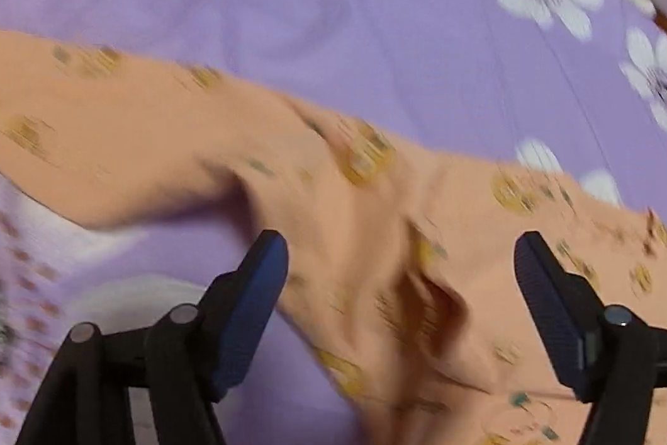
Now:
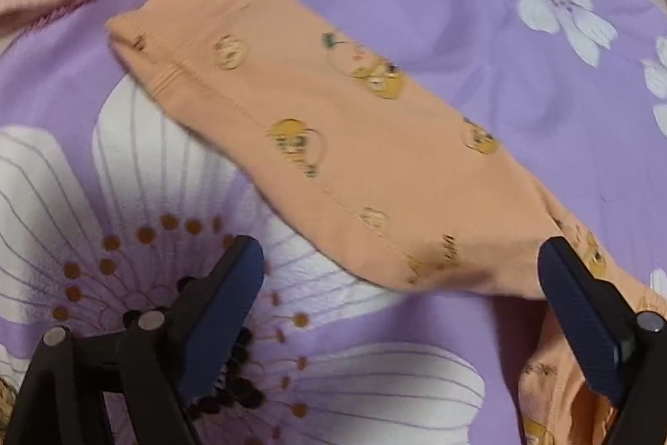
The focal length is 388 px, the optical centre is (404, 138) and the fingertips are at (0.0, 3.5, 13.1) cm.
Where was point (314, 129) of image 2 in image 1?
[42, 122]
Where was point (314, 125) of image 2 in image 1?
[44, 119]
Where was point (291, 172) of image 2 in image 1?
[29, 159]
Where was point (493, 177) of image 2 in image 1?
[213, 103]
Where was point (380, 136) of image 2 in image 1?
[99, 109]
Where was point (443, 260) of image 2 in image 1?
[158, 188]
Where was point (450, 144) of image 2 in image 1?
[166, 91]
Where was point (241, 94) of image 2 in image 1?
out of view
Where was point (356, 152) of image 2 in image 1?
[78, 127]
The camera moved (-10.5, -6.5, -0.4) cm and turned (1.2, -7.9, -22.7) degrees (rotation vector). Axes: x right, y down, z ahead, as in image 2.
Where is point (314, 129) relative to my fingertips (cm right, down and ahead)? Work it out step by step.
In image 1: (42, 122)
Lens distortion: too large to triangulate
Depth: about 15.3 cm
Right of the camera: about -3.7 cm
Down from the camera: about -0.4 cm
From the fingertips = (right, down, depth) - fingertips = (-3.7, -0.4, 15.3) - (0.0, 3.5, 13.1) = (-3.7, -3.9, 2.2) cm
Would the fingertips close on that exact spot? no
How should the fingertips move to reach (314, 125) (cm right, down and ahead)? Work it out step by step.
In image 1: (44, 119)
Lens distortion: too large to triangulate
Depth: about 15.4 cm
Right of the camera = (x - centre x) * depth / focal length = (314 - 404) * 15.4 / 388 = -3.6 cm
Down from the camera = (y - centre y) * depth / focal length = (125 - 138) * 15.4 / 388 = -0.5 cm
From the fingertips = (right, down, depth) - fingertips = (-3.6, -0.5, 15.4) - (0.0, 3.5, 13.1) = (-3.6, -4.0, 2.3) cm
Would the fingertips close on that exact spot? no
